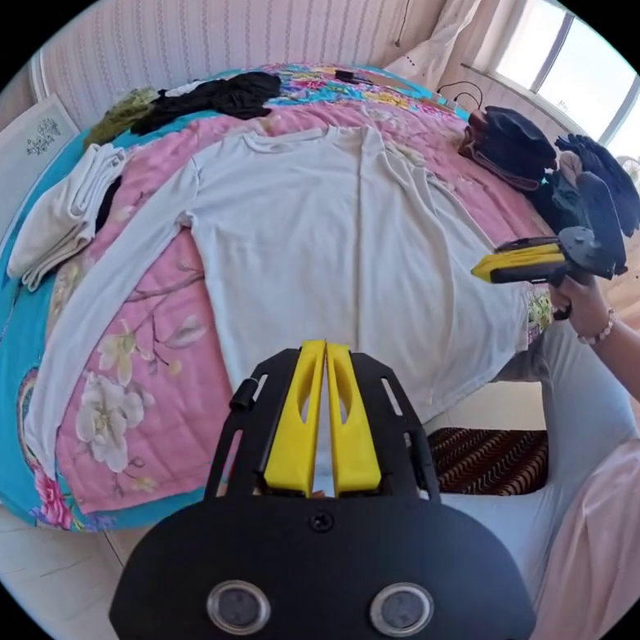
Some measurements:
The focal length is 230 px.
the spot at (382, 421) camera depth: 74 mm.
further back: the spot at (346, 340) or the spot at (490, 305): The spot at (490, 305).
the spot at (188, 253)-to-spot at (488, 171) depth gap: 260 mm.
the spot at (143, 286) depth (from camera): 307 mm.
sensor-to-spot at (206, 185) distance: 405 mm.
